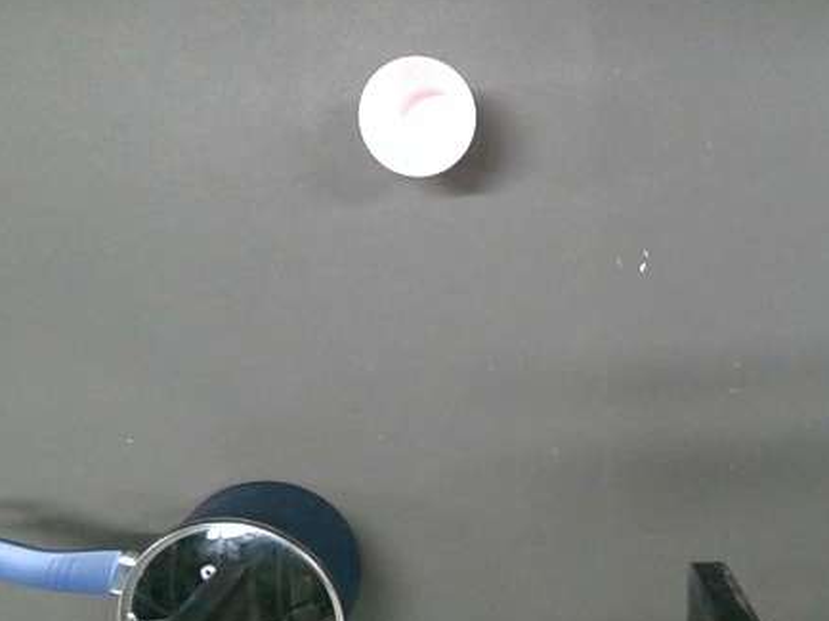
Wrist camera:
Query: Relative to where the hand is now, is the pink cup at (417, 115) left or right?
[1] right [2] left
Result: [2] left
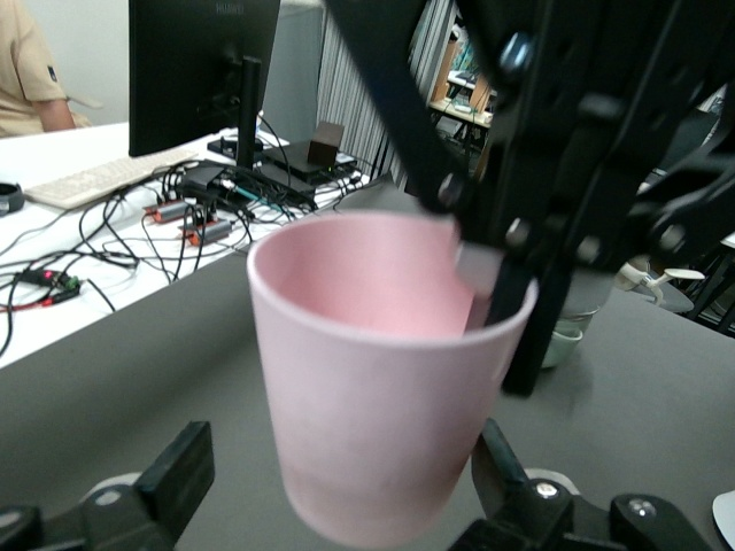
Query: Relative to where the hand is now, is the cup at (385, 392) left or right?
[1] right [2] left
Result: [1] right
